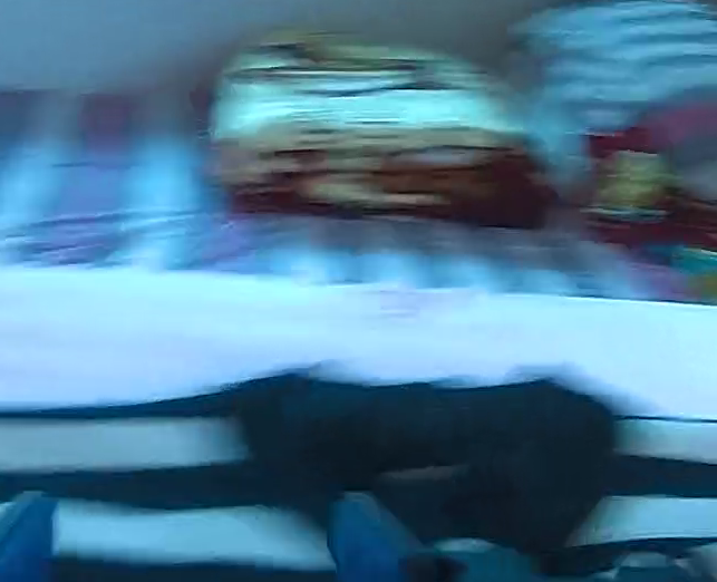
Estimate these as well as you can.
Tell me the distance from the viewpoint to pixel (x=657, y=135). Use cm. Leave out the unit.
125.0

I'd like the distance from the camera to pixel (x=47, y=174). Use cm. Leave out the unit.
120.9

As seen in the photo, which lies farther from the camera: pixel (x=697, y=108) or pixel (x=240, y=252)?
pixel (x=697, y=108)

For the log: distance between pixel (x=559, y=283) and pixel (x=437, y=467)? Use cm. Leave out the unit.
81.9

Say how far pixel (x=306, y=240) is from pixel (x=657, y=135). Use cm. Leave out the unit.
60.3

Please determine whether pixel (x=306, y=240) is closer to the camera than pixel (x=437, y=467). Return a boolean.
false

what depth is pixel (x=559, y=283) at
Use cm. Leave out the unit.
105.9

